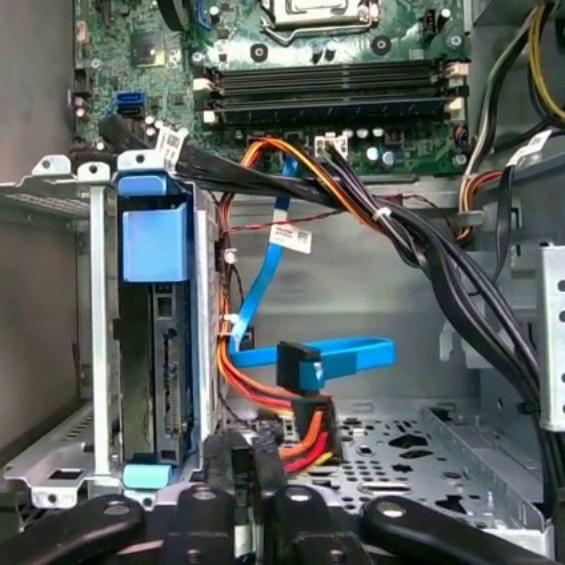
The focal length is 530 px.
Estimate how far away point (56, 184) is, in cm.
21.0
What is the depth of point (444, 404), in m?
0.329
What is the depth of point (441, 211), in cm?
32.2
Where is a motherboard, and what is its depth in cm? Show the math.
Pixel: (317, 37)
Opposite edges: (76, 49), (468, 49)
Size in pixels = 468 - 76 = 392 px
Real size ≈ 24.4 cm
Distance = focal length · real size / size in pixels = 530 · 24.4 / 392 = 33.0 cm
